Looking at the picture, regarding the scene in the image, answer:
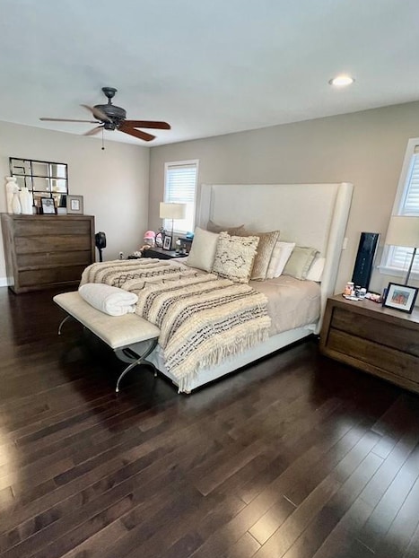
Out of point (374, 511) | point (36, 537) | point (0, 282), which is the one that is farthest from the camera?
point (0, 282)

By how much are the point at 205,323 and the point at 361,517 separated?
1.37 metres

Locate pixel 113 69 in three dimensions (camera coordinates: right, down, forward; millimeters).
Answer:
(-764, -1633, 2413)

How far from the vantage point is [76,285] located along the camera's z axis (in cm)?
477

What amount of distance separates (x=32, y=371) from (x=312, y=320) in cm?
285

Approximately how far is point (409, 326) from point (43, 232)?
4.52 m

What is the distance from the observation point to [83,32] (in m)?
1.87

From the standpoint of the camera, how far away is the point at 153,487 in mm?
1559

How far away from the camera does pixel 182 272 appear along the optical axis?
3400 millimetres

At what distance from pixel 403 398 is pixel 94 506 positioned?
8.07ft

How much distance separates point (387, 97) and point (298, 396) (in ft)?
8.89

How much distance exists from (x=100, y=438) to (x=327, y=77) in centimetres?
307

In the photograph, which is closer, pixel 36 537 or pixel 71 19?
pixel 36 537

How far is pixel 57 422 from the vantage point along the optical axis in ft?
6.28

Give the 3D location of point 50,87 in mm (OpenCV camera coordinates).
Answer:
(-1484, -1770, 2794)

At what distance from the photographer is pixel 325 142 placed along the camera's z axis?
3.68 m

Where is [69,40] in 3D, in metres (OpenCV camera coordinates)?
(-0.91, -1.52, 1.96)

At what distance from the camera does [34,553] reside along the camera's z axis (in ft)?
3.91

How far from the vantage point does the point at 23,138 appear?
4.40 m

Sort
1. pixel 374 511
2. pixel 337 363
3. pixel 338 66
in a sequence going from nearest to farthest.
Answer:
pixel 374 511, pixel 338 66, pixel 337 363

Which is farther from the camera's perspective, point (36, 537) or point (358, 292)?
point (358, 292)

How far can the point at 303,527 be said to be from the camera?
1.47 meters

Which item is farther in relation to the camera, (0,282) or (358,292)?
(0,282)
